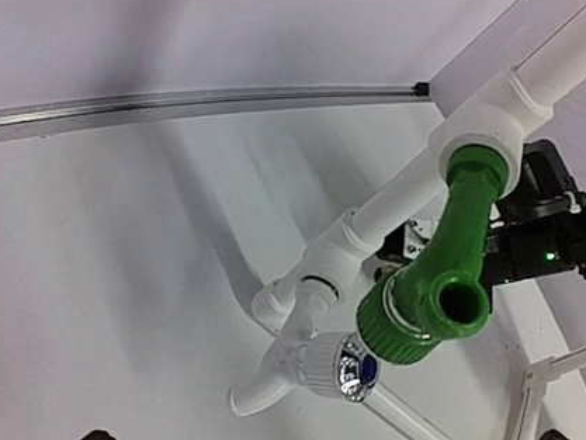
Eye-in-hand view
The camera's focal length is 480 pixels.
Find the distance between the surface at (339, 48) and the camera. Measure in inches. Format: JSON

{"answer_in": 24.2}

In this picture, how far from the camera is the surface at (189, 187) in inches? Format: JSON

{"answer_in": 18.8}

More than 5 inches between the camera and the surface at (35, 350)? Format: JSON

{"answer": true}

